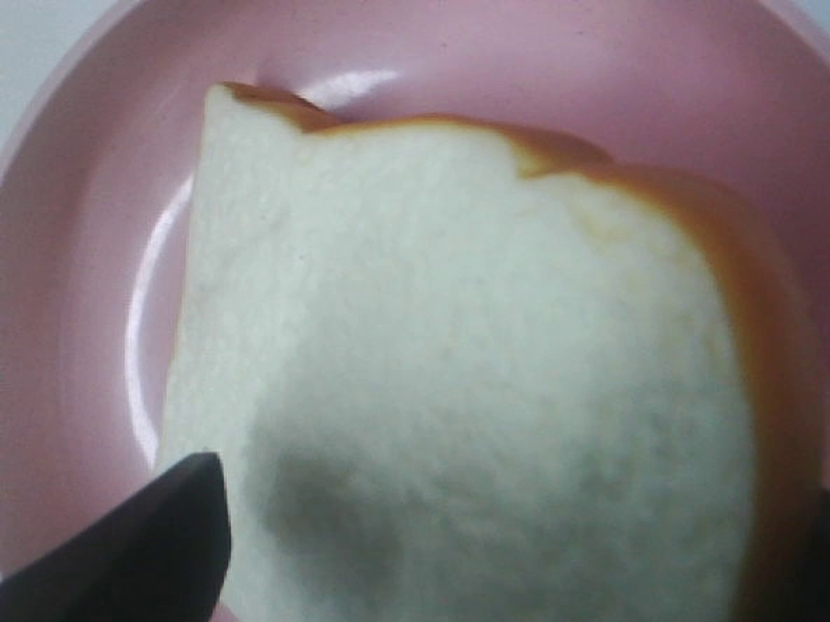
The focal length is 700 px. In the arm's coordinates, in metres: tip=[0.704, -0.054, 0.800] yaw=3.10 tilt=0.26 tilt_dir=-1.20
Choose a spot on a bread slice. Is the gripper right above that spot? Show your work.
Bread slice: at (493, 367)
Where the gripper would land: (462, 426)
Error right in the picture ≈ 0.008 m
Error up in the picture ≈ 0.026 m
Picture right, in the arm's axes = (cos(yaw), sin(yaw)) = (cos(3.10), sin(3.10)) = (-0.999, 0.042)
Picture up, in the arm's axes = (-sin(yaw), cos(yaw)) = (-0.042, -0.999)
Move = error right × picture right + error up × picture up = 0.008 × (-0.999, 0.042) + 0.026 × (-0.042, -0.999) = (-0.009, -0.026) m
Goal = tip + move = (0.704, -0.054) + (-0.009, -0.026) = (0.695, -0.080) m
Distance to move = √((-0.009)² + (-0.026)²) = 0.028 m
Lined up (within 0.02 m)? 0.028 ≥ 0.02, so no
